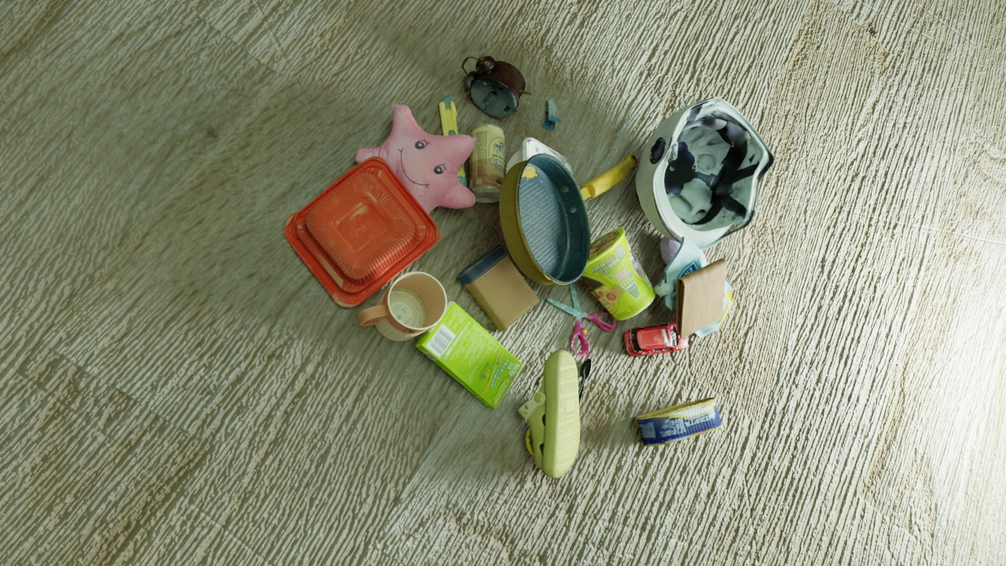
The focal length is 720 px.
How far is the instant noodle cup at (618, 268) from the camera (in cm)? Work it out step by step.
Opposite edges: (594, 239), (633, 316)
Real span: about 14.2 cm
Span in pixels = sqrt((633 - 594)^2 + (316 - 239)^2) = 86 px
Depth = focal length * real span / span in pixels = 720 * 14.2 / 86 = 118.9 cm
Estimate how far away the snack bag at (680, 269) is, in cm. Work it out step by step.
Opposite edges: (661, 242), (725, 320)
Real span: about 17.0 cm
Span in pixels = sqrt((725 - 661)^2 + (320 - 242)^2) = 101 px
Depth = focal length * real span / span in pixels = 720 * 17.0 / 101 = 121.2 cm
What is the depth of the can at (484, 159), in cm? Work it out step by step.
Opposite edges: (486, 124), (486, 203)
Real span: about 12.8 cm
Span in pixels = 203 - 124 = 79 px
Depth = focal length * real span / span in pixels = 720 * 12.8 / 79 = 116.7 cm
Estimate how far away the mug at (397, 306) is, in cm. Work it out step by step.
Opposite edges: (380, 334), (439, 280)
Real span: about 11.2 cm
Span in pixels = sqrt((439 - 380)^2 + (334 - 280)^2) = 80 px
Depth = focal length * real span / span in pixels = 720 * 11.2 / 80 = 100.8 cm
